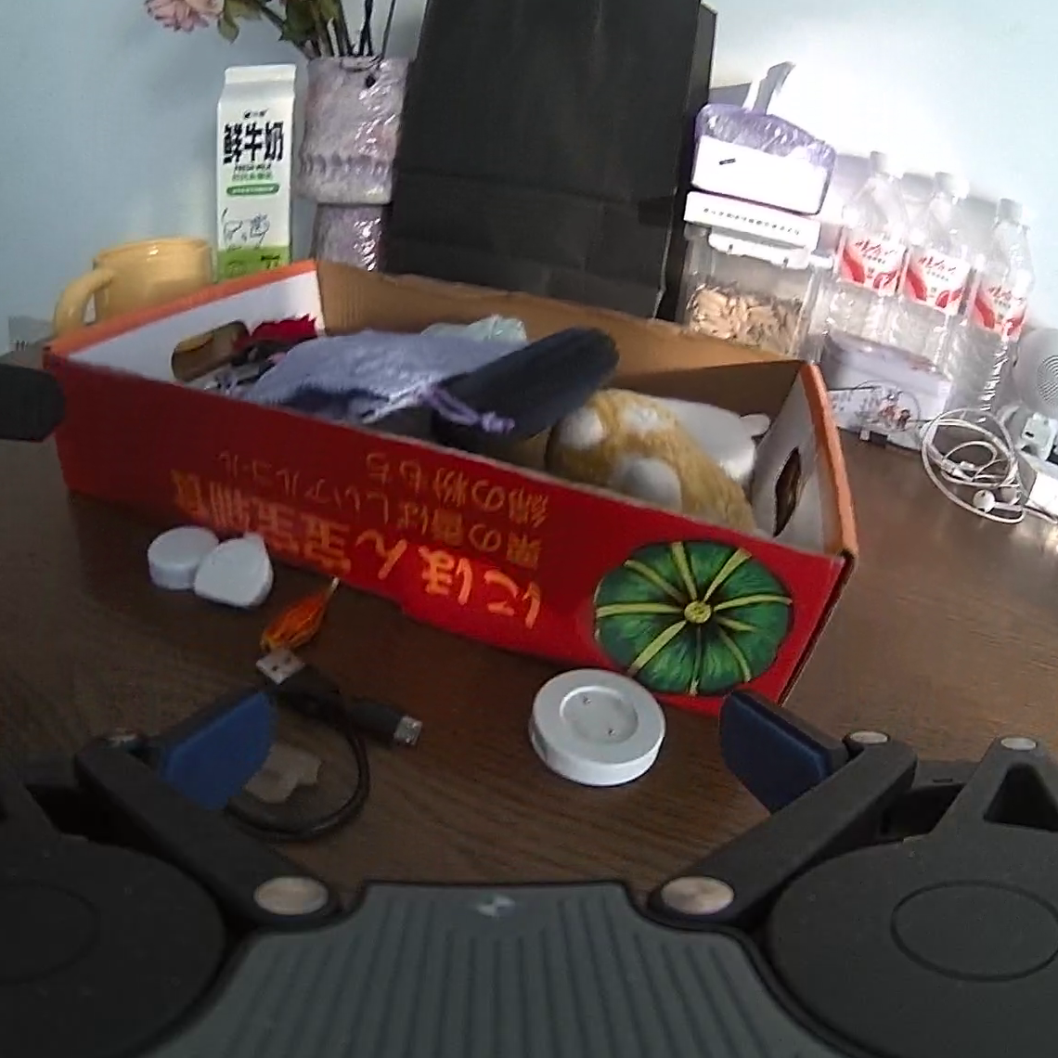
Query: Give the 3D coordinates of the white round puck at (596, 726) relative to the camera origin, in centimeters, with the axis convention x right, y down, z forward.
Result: [3.0, 5.9, 20.0]
